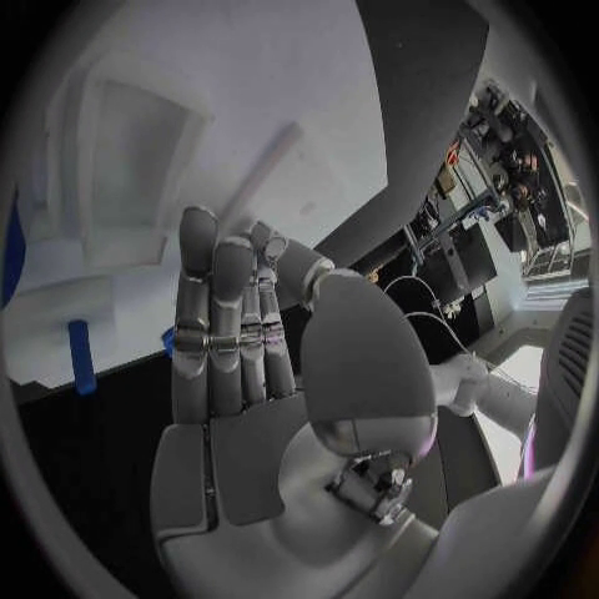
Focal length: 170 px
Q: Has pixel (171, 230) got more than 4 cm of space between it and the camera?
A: yes
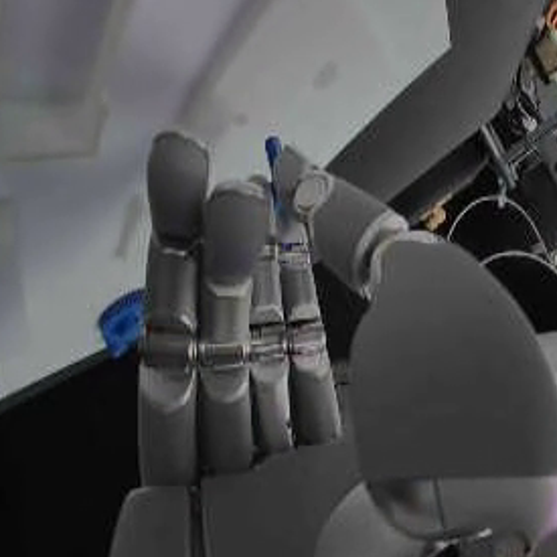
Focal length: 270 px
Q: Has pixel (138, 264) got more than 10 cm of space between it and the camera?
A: yes
